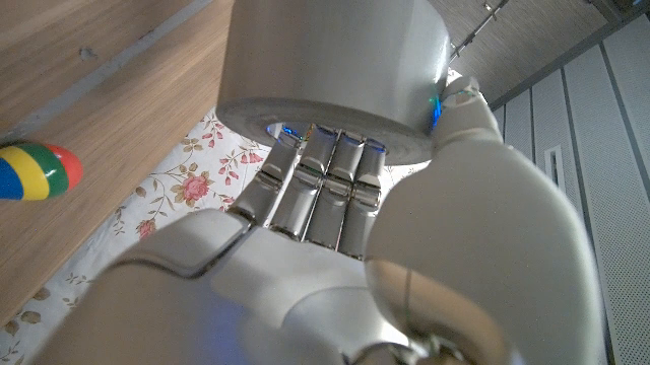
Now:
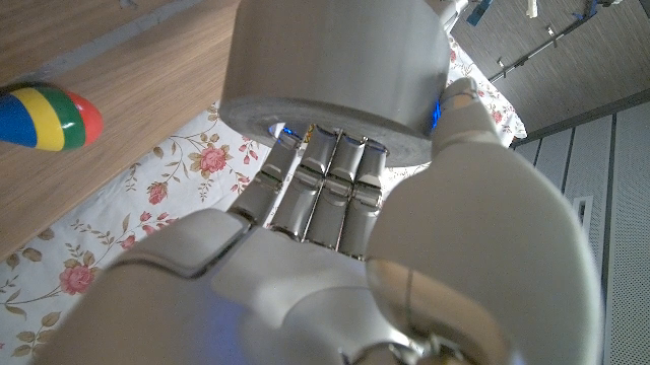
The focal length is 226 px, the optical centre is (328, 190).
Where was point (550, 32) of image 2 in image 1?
[488, 8]
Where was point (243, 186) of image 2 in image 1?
[229, 206]
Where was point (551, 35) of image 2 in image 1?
[490, 11]
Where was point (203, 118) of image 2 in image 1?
[179, 150]
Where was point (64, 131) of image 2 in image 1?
[47, 178]
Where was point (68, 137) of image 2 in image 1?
[52, 183]
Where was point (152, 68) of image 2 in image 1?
[121, 110]
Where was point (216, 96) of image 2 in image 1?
[188, 128]
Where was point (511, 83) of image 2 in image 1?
[466, 60]
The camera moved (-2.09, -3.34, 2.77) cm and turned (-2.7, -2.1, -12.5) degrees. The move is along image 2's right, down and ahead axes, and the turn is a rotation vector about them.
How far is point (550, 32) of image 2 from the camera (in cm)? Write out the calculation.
Match in image 1: (488, 8)
Lens distortion: small, but non-square pixels can throw off triangulation
Depth ≈ 146.2 cm
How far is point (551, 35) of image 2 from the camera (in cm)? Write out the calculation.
Match in image 1: (490, 11)
Lens distortion: small, but non-square pixels can throw off triangulation
Depth ≈ 146.8 cm
